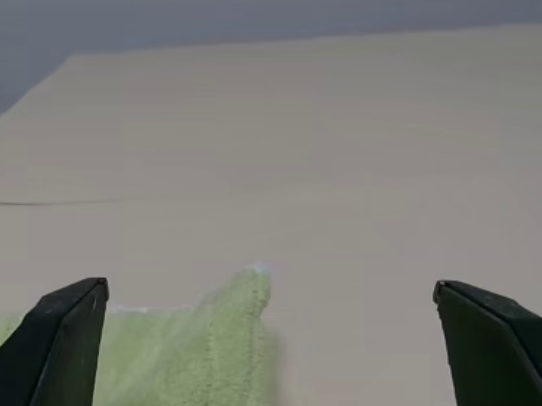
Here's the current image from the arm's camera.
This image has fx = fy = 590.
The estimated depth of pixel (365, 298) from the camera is 30.5 centimetres.
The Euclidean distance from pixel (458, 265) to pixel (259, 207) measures 13.9 centimetres.
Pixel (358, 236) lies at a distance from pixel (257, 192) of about 9.5 centimetres.
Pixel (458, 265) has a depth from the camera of 33.4 centimetres.
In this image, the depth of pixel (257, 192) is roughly 43.3 centimetres.
